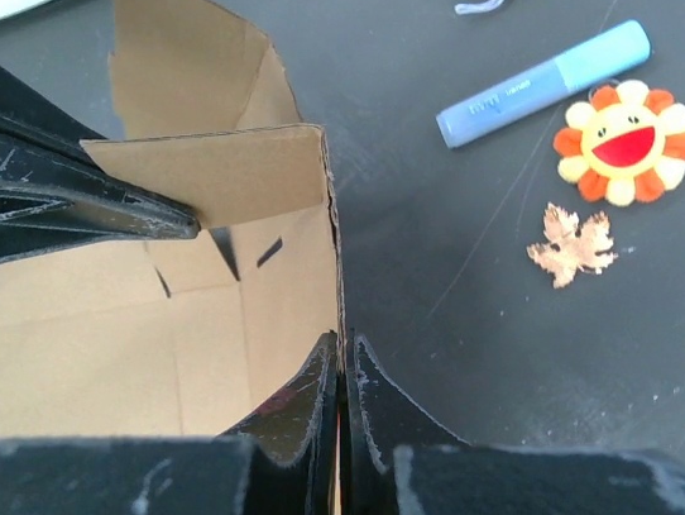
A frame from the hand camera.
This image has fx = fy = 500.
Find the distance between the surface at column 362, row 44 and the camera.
Approx. 0.332 metres.
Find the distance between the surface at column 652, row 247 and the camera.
Approx. 0.265 metres.
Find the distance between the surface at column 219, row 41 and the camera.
Approx. 0.204 metres.
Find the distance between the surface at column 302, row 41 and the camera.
Approx. 0.346 metres.
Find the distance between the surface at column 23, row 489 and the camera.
Approx. 0.031 metres.
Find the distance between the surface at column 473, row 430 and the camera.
Approx. 0.284 metres.
